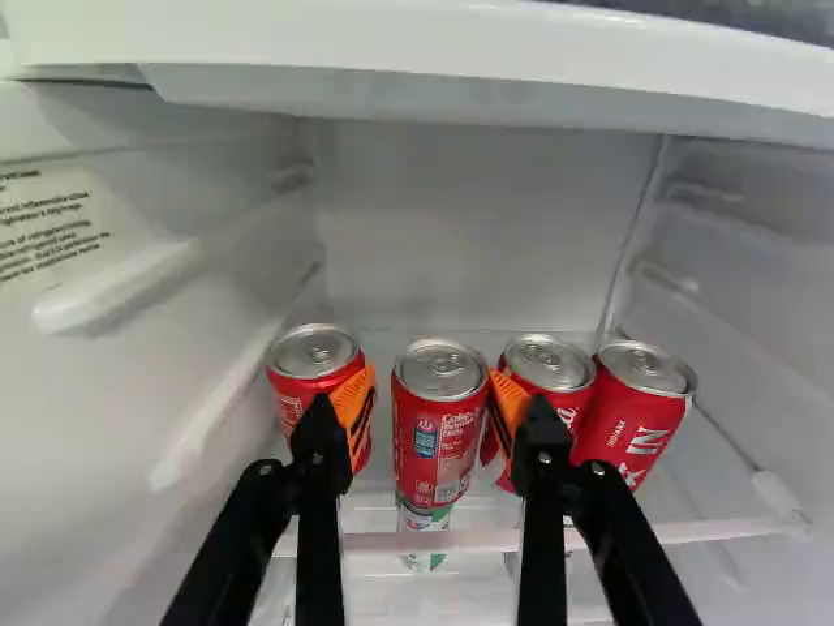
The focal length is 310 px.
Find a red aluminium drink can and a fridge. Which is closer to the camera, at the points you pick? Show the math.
Red aluminium drink can: at (314, 357), depth ≈ 17.9 cm
Fridge: at (471, 172), depth ≈ 33.1 cm
Comparison: 17.9 < 33.1
Closer: red aluminium drink can
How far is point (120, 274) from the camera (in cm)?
11.5
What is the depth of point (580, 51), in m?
0.08
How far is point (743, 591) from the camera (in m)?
0.24
